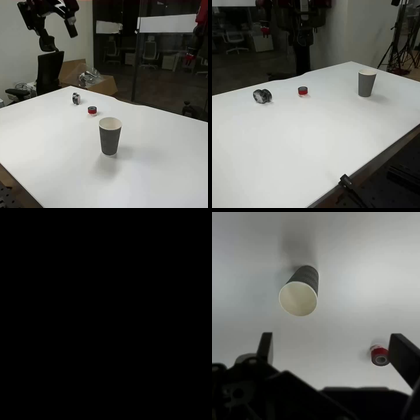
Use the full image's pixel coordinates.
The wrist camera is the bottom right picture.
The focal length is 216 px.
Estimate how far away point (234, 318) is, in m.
0.724
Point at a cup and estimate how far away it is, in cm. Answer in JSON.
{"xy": [302, 291], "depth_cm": 55.8}
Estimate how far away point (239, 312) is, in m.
0.703
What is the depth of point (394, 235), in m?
0.482
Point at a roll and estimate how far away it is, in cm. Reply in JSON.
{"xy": [379, 355], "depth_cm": 63.7}
